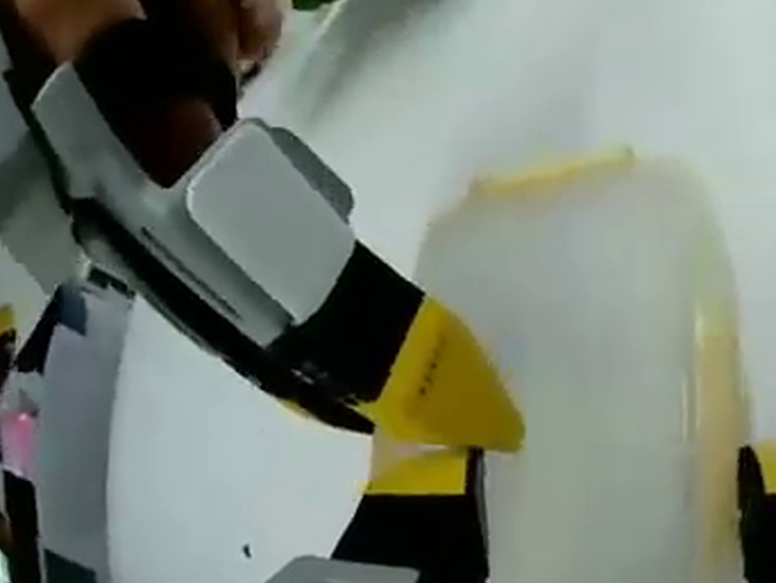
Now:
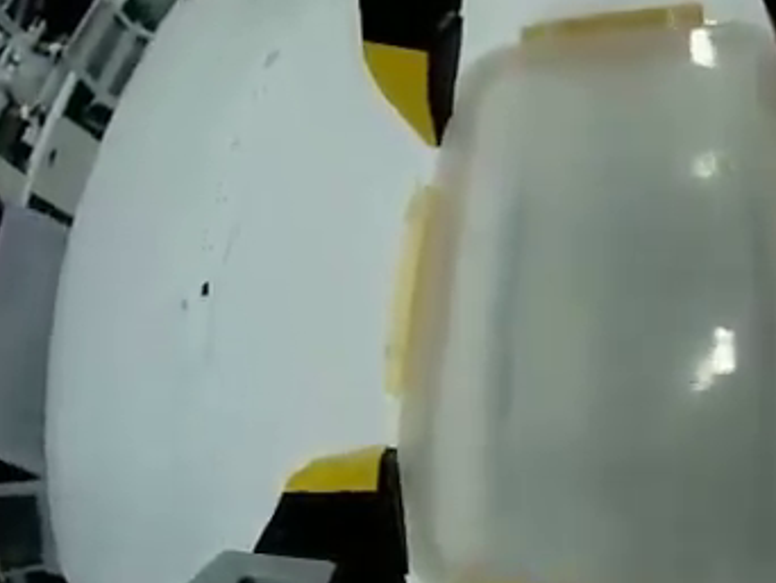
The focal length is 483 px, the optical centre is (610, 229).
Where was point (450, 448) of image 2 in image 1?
out of view
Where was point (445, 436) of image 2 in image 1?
out of view
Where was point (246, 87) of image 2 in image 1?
hidden
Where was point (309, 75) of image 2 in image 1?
hidden
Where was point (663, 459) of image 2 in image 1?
out of view
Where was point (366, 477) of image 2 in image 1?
on the gripper
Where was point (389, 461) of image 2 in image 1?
on the gripper
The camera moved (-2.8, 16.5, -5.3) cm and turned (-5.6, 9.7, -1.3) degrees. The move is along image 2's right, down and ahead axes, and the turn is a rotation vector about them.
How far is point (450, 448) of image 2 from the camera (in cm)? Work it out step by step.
In image 1: out of view, so can't triangulate
Depth by eye ≈ 14.7 cm
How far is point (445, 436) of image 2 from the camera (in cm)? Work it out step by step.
In image 1: out of view, so can't triangulate
Depth by eye ≈ 14.9 cm
